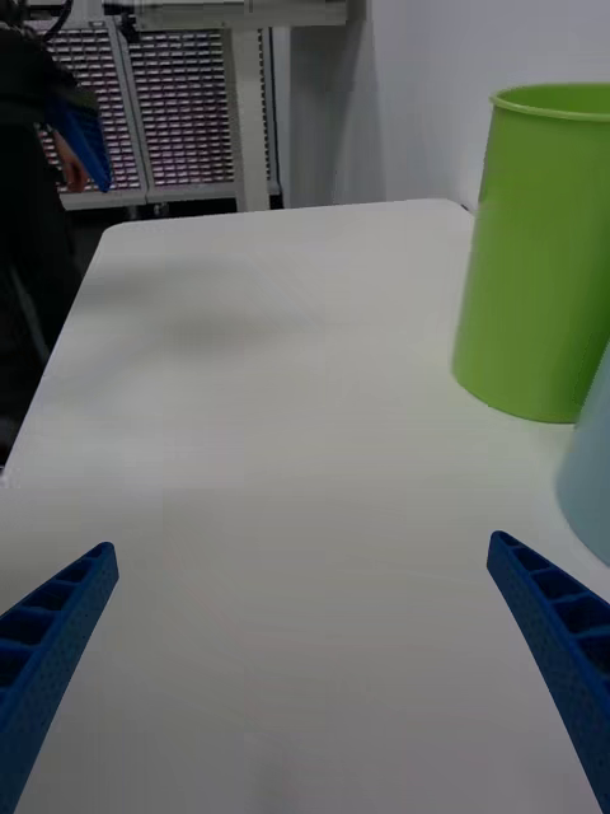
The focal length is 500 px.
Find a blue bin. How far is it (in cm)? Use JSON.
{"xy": [590, 477], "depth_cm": 30.1}
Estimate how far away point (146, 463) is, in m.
0.389
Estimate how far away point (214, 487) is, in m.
0.367
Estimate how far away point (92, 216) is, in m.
3.425
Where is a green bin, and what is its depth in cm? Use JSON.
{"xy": [540, 248], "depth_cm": 33.4}
